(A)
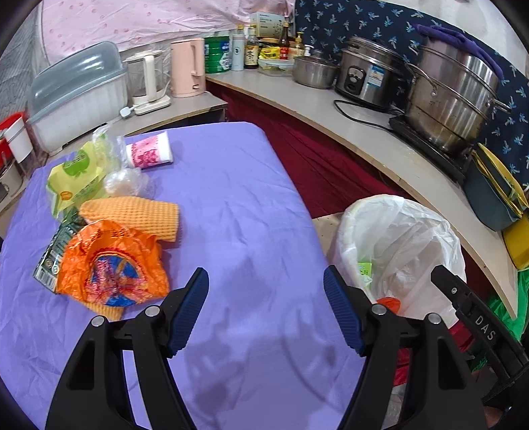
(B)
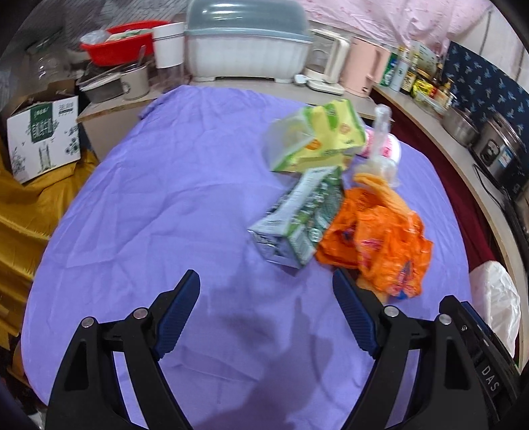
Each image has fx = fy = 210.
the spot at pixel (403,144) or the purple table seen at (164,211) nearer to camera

the purple table seen at (164,211)

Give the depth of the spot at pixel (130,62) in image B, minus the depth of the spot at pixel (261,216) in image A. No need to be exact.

6 centimeters

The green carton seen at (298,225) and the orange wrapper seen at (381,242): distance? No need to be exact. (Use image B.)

7 centimeters

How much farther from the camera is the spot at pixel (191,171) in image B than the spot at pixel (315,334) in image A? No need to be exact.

6 centimeters

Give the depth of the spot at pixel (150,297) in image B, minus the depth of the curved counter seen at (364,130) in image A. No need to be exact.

-31 centimeters

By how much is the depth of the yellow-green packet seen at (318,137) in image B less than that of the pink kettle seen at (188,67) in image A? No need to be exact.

35 centimeters

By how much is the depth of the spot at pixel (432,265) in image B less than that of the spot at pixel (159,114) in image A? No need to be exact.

33 centimeters

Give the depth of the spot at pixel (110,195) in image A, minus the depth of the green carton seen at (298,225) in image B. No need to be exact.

5 centimeters

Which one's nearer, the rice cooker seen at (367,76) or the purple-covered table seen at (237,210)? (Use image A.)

the purple-covered table

